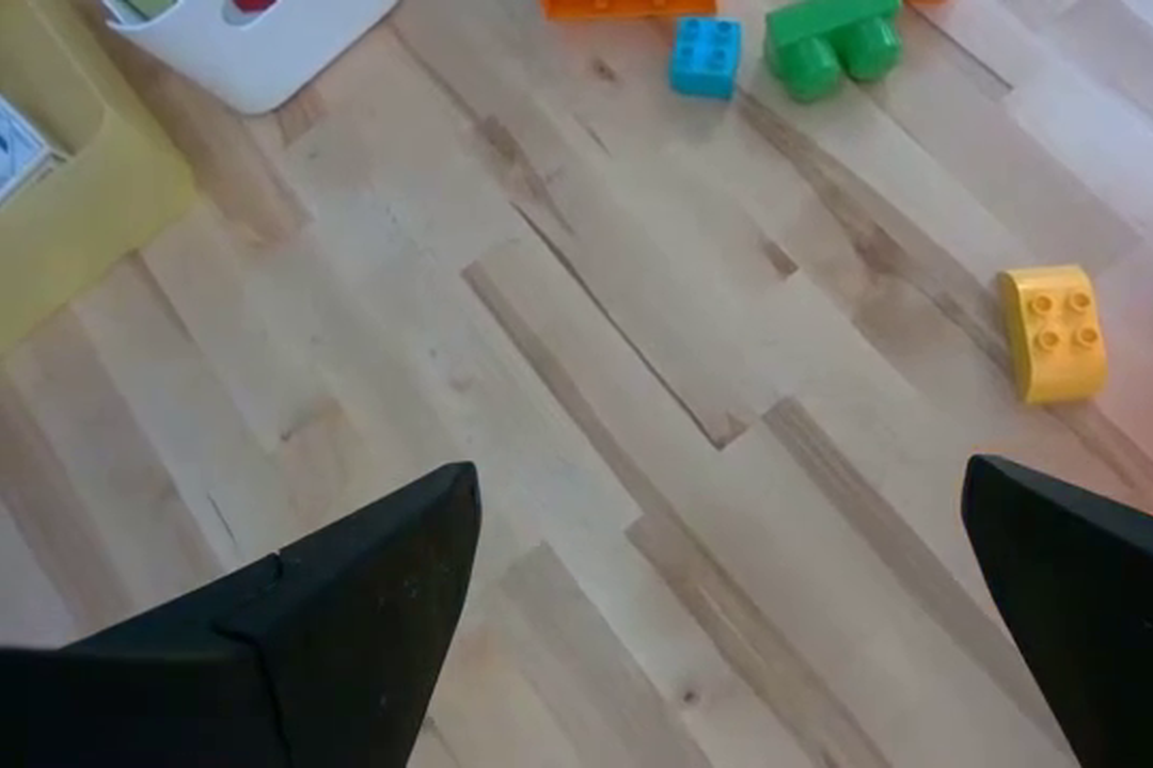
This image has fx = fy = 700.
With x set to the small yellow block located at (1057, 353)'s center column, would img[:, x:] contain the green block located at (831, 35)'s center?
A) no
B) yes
A)
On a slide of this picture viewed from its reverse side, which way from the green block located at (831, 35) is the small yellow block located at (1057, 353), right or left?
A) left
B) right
A)
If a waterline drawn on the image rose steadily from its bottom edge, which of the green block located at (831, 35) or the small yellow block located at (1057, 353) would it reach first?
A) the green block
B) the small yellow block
B)
